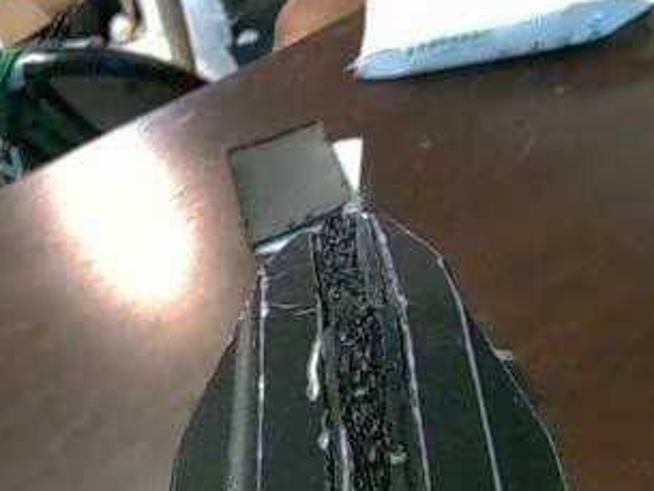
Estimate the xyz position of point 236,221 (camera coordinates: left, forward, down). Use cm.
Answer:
(4.3, 41.4, -1.2)

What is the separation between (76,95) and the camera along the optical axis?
2.292 ft

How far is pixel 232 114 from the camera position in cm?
49.7

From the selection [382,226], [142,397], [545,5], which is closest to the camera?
[382,226]

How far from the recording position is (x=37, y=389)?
14.56 inches

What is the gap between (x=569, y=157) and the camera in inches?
14.74

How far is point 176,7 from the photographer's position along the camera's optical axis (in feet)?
4.52

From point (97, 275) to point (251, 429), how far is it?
36.0 cm

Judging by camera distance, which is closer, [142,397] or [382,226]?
[382,226]

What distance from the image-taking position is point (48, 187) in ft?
1.66

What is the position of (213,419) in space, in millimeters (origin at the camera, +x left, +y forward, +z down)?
(10, 77, 15)

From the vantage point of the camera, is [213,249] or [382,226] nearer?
[382,226]

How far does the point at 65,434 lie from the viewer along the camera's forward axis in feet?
1.13

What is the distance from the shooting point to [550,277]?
1.072ft

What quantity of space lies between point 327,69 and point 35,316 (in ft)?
0.70

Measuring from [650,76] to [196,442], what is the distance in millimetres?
372

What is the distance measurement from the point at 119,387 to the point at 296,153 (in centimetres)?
15.2

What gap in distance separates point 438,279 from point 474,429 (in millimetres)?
19

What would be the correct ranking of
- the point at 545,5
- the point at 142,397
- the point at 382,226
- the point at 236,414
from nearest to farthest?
the point at 236,414
the point at 382,226
the point at 142,397
the point at 545,5

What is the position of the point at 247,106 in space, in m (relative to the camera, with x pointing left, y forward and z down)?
(0.046, 0.500, -0.081)

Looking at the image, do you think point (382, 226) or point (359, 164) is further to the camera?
point (359, 164)

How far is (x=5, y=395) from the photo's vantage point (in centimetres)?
37.4
